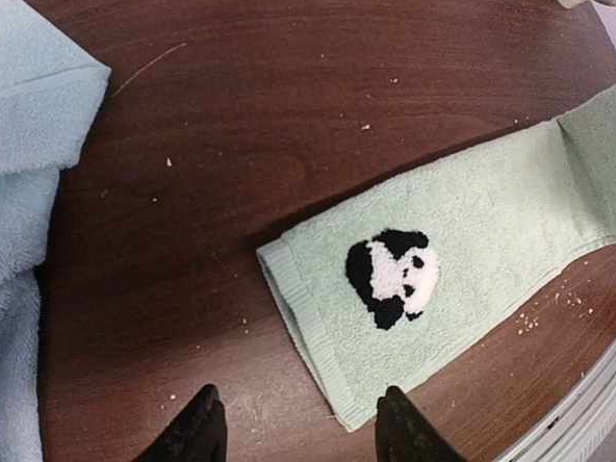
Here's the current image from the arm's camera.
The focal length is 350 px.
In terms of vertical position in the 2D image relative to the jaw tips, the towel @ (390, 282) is further up.
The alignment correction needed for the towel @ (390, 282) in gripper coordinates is 5.0 centimetres right and 2.2 centimetres down.
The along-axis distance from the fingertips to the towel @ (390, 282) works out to 9.7 centimetres.
